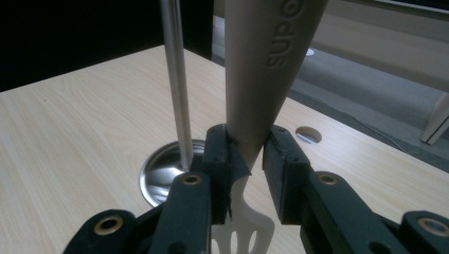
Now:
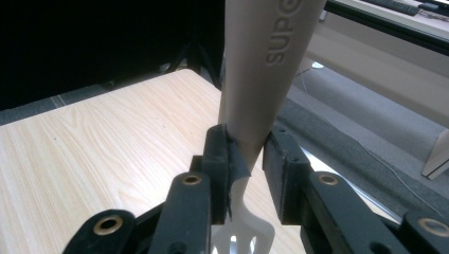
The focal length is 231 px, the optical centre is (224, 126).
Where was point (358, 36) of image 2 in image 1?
[339, 12]
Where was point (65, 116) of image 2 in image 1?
[54, 84]
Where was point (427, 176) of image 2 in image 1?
[426, 141]
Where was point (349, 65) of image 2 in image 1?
[335, 42]
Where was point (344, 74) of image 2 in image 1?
[332, 52]
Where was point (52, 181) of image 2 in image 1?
[43, 131]
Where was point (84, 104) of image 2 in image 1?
[72, 75]
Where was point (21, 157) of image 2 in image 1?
[14, 115]
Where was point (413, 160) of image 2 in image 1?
[411, 129]
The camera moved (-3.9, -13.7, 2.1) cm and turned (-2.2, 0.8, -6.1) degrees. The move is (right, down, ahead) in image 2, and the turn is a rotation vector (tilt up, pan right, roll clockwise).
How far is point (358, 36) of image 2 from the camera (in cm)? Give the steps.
In image 1: (339, 12)
Lens distortion: small
With the camera's turn undone = (339, 12) rotated by (2.2, -0.8, 6.1) degrees = (349, 15)
Disparity in y = 15 - 36 = -21 px
Pixels from centre = 15 - 126 = -111 px
Depth = (focal length × move down - pixels from centre × move ahead) / disparity = (231 × (-13.7) - (-111) × 2.1) / (-21) = (-3164.7 - (-233.1)) / (-21) = -2931.6 / (-21) = 139.6 cm
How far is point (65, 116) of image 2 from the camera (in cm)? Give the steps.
In image 1: (54, 84)
Lens distortion: small
With the camera's turn undone = (54, 84) rotated by (2.2, -0.8, 6.1) degrees = (53, 56)
Disparity in y = 56 - 116 = -60 px
Pixels from centre = 56 - 126 = -70 px
Depth = (focal length × move down - pixels from centre × move ahead) / disparity = (231 × (-13.7) - (-70) × 2.1) / (-60) = (-3164.7 - (-147)) / (-60) = -3017.7 / (-60) = 50.3 cm
